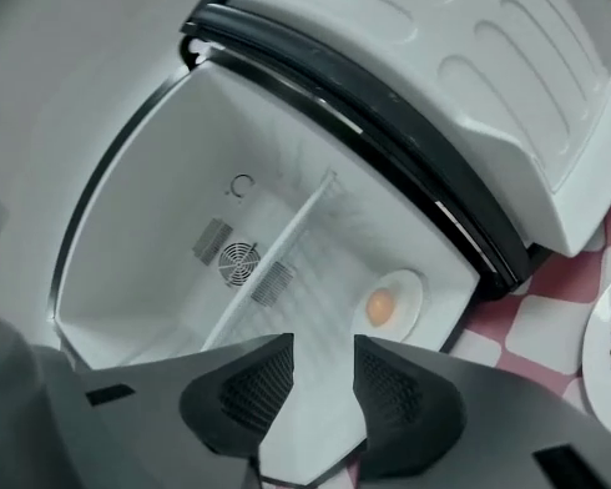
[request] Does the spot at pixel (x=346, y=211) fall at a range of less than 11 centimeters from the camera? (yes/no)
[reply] No
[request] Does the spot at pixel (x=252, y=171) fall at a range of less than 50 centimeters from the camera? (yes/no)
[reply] Yes
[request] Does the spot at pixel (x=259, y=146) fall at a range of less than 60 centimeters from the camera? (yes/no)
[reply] Yes
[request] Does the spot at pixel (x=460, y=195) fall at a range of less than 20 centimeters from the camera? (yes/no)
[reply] Yes
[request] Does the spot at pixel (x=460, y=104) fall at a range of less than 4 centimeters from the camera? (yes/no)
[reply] No
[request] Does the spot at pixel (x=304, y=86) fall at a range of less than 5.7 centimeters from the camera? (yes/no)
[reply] No
